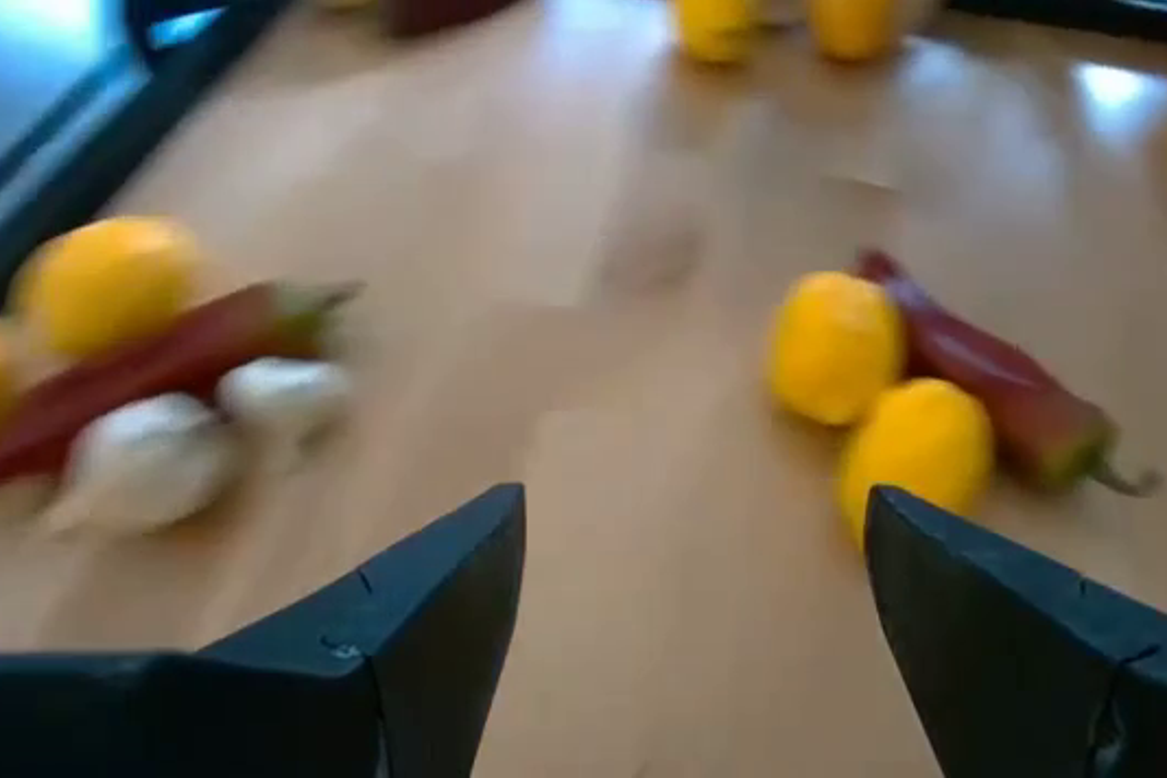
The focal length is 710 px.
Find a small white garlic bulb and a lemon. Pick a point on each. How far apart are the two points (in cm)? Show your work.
Small white garlic bulb: pixel (154, 462), depth: about 23.8 cm
Lemon: pixel (103, 285), depth: about 27.2 cm
Offset across the image: about 7.8 cm
Depth offset = 27.2 - 23.8 = 3.4 cm
Total distance = sqrt(offset across the image^2 + depth offset^2) = sqrt(7.8^2 + 3.4^2) = 8.5 cm
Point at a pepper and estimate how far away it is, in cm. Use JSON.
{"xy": [1056, 431], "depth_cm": 25.9}
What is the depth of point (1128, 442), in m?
0.295
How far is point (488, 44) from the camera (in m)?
0.427
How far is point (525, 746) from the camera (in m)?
0.228
